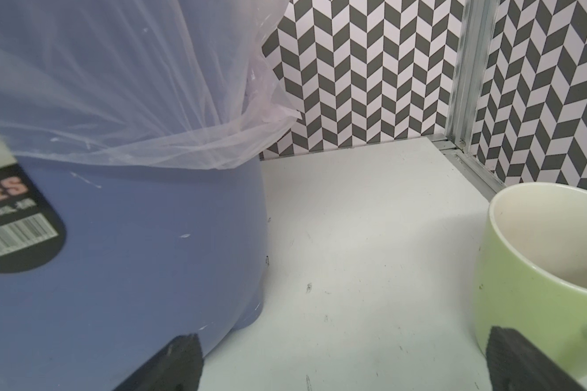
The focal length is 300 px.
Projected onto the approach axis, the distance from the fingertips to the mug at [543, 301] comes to 0.04 m.
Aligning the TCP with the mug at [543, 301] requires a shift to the right.
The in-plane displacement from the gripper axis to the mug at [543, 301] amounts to 0.11 m to the right and 0.03 m down.
